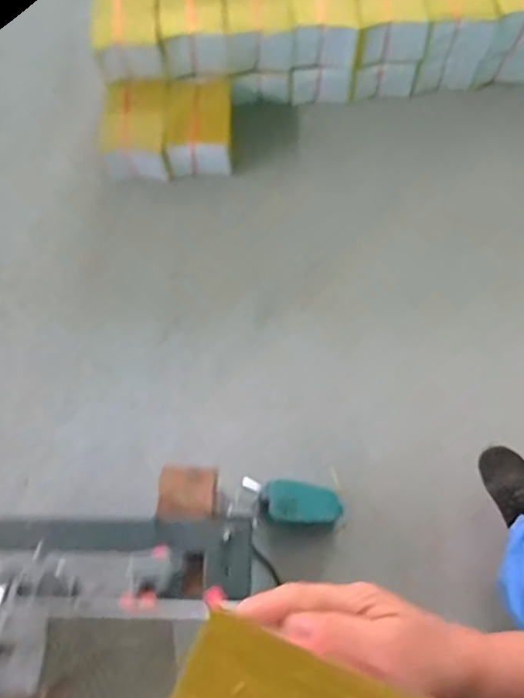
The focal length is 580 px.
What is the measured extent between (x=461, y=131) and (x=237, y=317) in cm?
80.3

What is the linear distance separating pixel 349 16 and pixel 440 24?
21.0 centimetres

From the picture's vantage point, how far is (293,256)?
1463mm

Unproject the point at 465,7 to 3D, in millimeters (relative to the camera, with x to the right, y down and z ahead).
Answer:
(477, -801, 1334)

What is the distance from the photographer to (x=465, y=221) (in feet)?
5.21

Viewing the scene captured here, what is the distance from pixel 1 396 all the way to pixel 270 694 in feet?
3.91

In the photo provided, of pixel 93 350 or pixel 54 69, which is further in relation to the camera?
pixel 54 69

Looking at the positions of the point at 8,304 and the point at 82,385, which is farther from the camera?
the point at 8,304

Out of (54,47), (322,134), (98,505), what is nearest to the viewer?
(98,505)

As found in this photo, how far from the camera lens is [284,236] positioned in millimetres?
1466

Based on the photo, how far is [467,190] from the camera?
1586 mm

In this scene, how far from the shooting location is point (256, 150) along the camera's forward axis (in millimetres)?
1455

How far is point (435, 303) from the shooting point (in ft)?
4.93

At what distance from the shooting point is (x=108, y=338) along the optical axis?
1311 millimetres

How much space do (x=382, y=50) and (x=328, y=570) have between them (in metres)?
1.19

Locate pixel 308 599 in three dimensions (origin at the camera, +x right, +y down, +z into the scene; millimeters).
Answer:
(28, 152, 351)

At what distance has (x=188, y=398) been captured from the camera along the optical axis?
1349 mm

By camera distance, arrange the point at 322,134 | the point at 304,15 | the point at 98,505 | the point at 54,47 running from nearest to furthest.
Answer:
the point at 98,505 < the point at 304,15 < the point at 322,134 < the point at 54,47

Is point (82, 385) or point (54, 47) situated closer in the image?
point (82, 385)

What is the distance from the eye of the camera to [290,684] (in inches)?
10.57

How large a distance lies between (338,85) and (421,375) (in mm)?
762

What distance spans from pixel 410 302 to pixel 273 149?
0.53 metres

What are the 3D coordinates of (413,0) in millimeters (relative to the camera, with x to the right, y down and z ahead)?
(350, -806, 1318)
